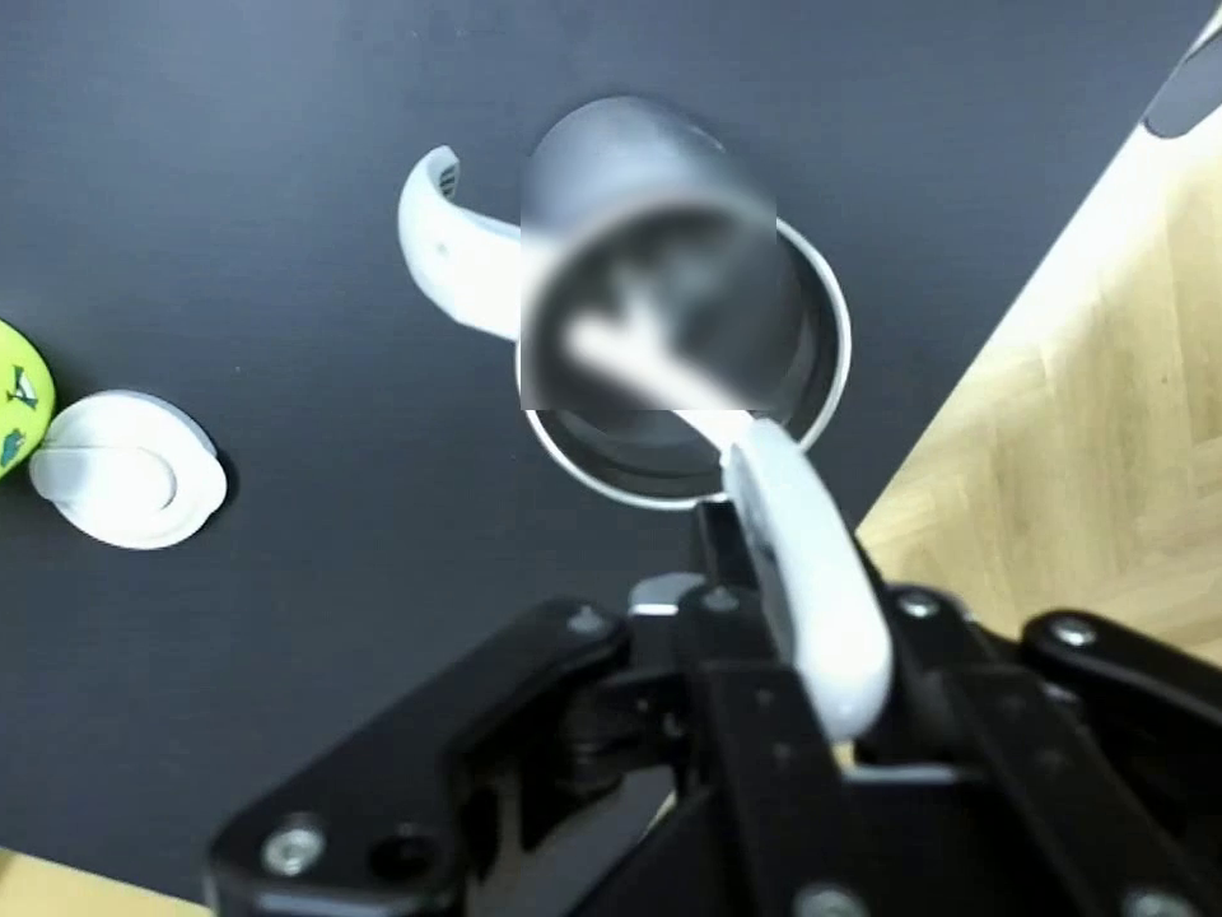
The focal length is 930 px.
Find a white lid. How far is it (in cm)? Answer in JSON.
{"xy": [124, 462], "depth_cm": 47.2}
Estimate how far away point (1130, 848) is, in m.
0.076
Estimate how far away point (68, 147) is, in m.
0.422
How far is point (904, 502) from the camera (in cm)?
136.7
